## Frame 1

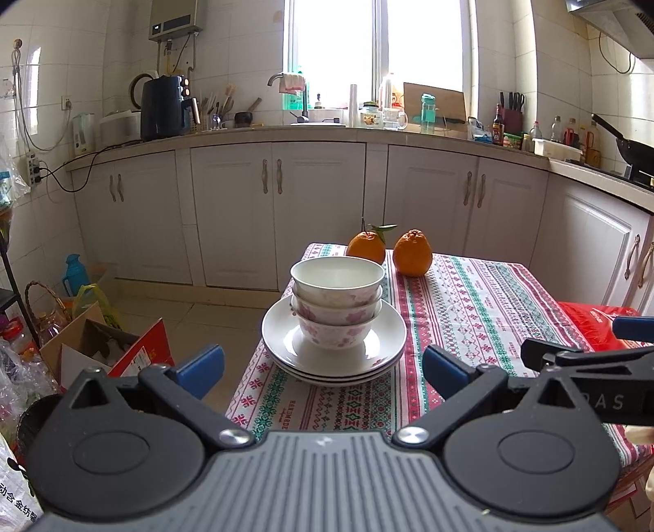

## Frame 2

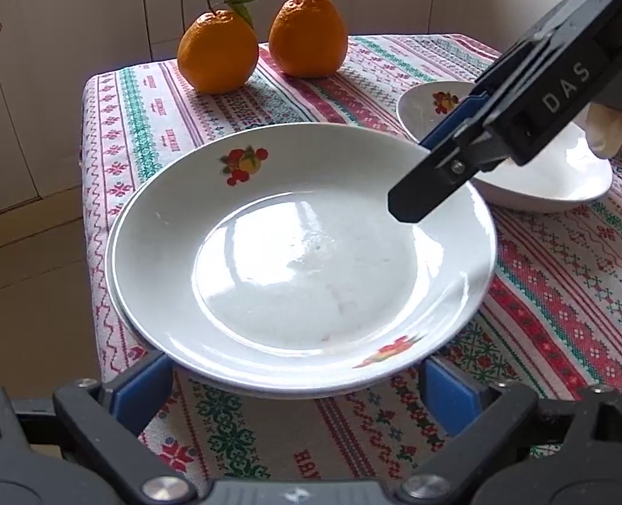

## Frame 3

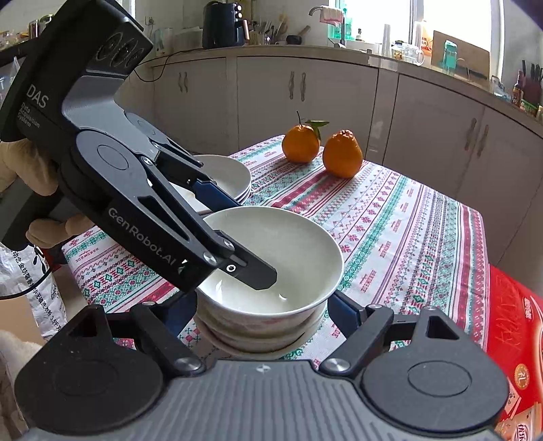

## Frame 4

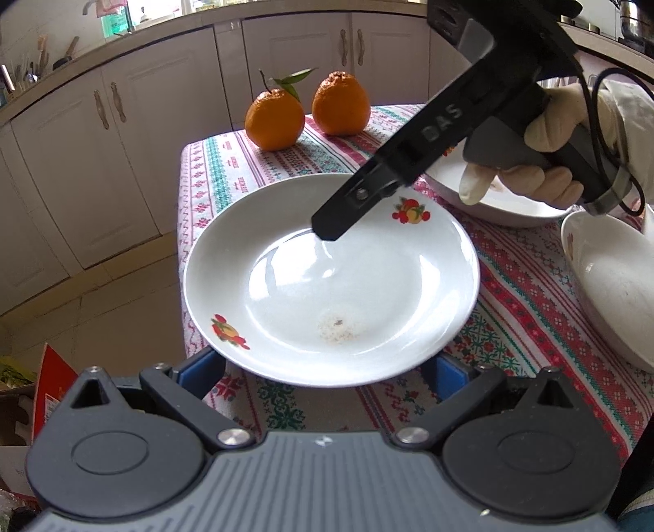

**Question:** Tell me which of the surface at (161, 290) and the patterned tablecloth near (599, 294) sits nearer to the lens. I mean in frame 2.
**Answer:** the surface at (161, 290)

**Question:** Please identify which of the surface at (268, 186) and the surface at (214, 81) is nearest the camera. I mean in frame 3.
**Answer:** the surface at (268, 186)

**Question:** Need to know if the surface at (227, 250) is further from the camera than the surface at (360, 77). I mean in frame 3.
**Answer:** nope

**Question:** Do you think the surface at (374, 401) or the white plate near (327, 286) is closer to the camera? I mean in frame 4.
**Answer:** the surface at (374, 401)

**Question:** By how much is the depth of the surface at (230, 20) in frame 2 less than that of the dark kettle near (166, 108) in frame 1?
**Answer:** 0.72m

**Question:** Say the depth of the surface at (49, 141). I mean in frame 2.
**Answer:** 0.92m

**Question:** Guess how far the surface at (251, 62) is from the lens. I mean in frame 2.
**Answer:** 0.39m

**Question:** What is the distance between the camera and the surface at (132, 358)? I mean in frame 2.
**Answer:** 0.19m

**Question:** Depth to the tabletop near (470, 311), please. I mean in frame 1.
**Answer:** 0.49m

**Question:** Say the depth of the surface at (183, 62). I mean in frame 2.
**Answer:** 0.37m

